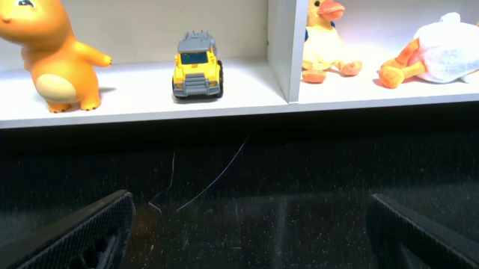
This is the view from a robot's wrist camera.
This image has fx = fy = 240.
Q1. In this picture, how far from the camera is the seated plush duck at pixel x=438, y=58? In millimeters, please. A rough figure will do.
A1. approximately 299 millimeters

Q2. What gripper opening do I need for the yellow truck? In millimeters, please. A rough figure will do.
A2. approximately 57 millimeters

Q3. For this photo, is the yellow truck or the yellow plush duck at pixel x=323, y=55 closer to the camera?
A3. the yellow truck

